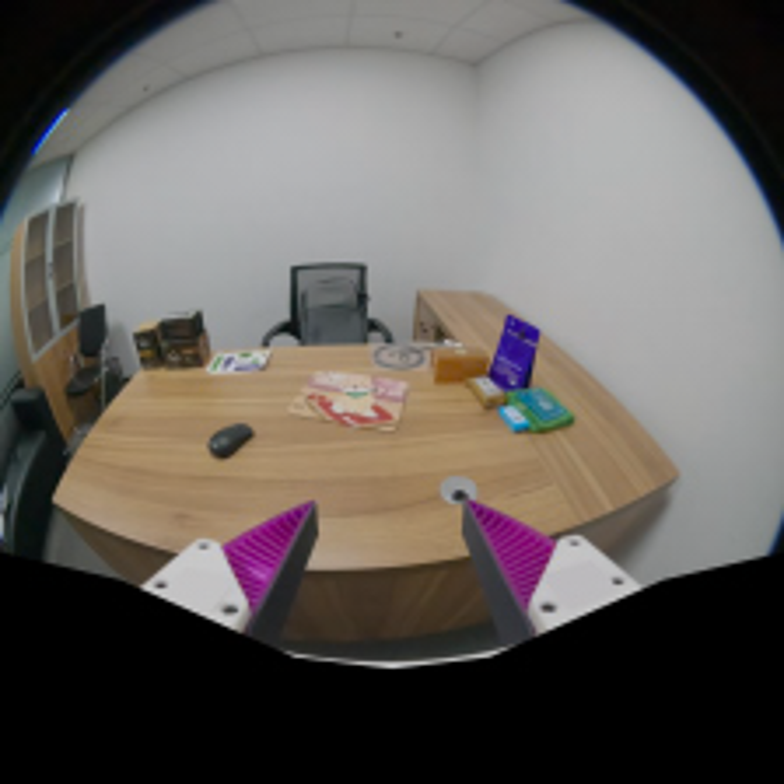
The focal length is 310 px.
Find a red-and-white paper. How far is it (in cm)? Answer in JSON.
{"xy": [344, 407], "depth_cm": 70.4}
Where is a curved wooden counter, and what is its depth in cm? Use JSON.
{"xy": [351, 474], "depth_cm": 54.2}
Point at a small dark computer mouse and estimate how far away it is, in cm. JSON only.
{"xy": [229, 442], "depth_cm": 53.8}
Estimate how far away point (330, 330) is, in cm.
146.3
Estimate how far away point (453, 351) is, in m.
0.816
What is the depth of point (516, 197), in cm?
130.2
